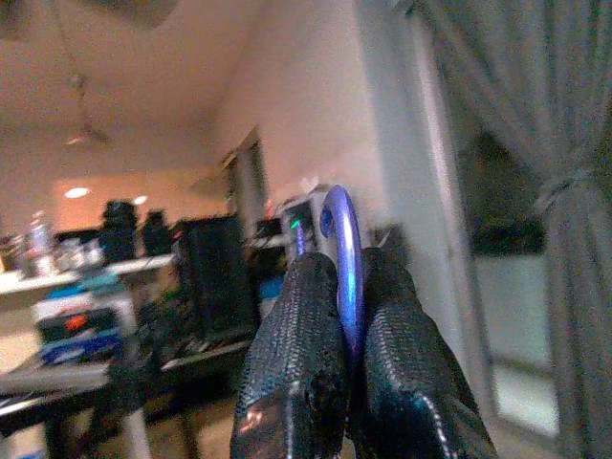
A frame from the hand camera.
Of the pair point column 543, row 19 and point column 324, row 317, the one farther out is point column 543, row 19.
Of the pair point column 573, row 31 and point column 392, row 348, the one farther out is point column 573, row 31.
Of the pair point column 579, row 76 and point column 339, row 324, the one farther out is point column 579, row 76.
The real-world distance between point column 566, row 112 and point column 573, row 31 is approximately 8.0 inches.
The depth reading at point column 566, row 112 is 41.6 inches.
